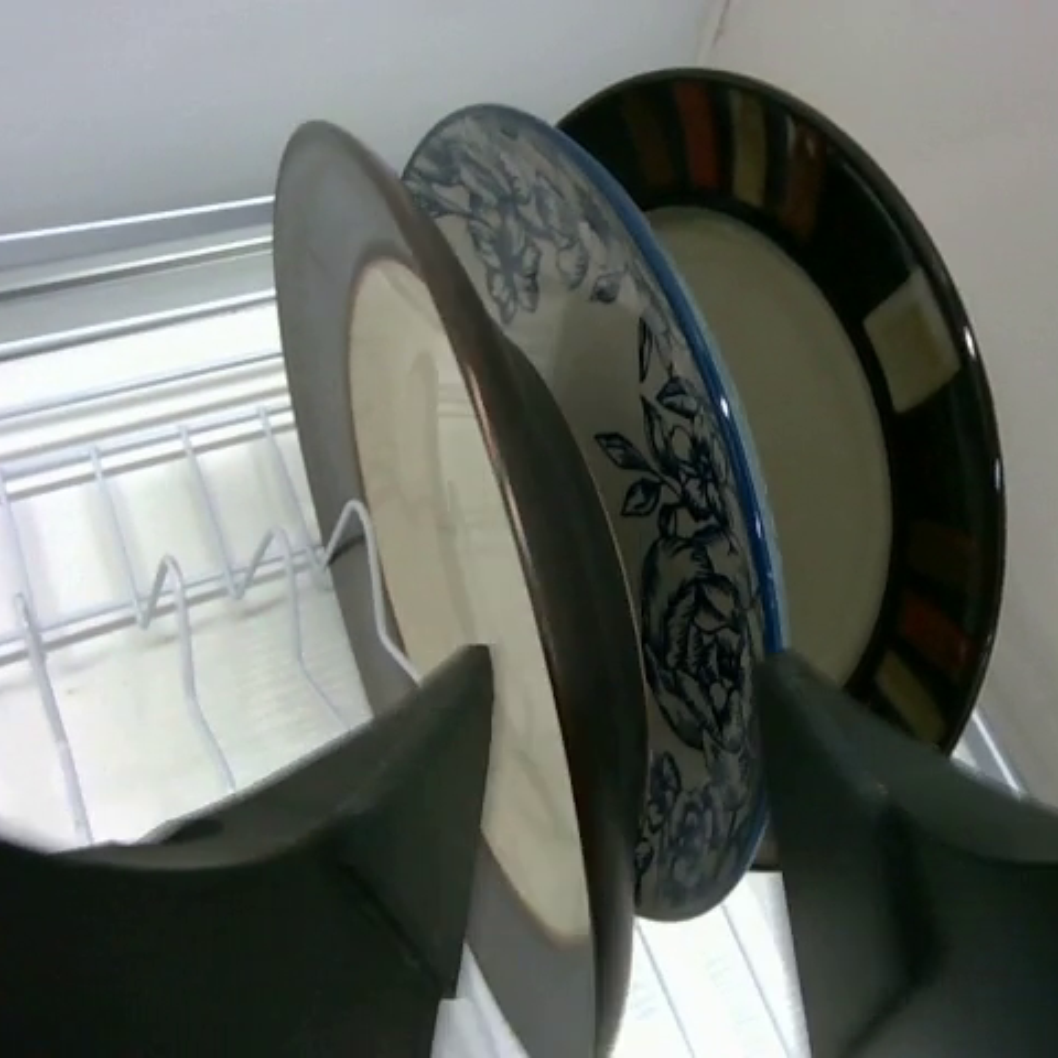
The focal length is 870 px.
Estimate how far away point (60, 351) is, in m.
0.350
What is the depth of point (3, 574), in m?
0.312
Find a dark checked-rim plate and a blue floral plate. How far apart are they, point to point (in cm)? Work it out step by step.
Dark checked-rim plate: pixel (801, 441), depth ≈ 22.0 cm
Blue floral plate: pixel (668, 508), depth ≈ 20.2 cm
Difference in the image plane ≈ 3.8 cm
Depth difference = 22.0 - 20.2 = 1.8 cm
Distance = √(difference in the image plane² + depth difference²) = √(3.8² + 1.8²) = 4.2 cm
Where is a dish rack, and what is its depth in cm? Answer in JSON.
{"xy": [117, 574], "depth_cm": 32.2}
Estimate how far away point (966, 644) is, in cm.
18.2
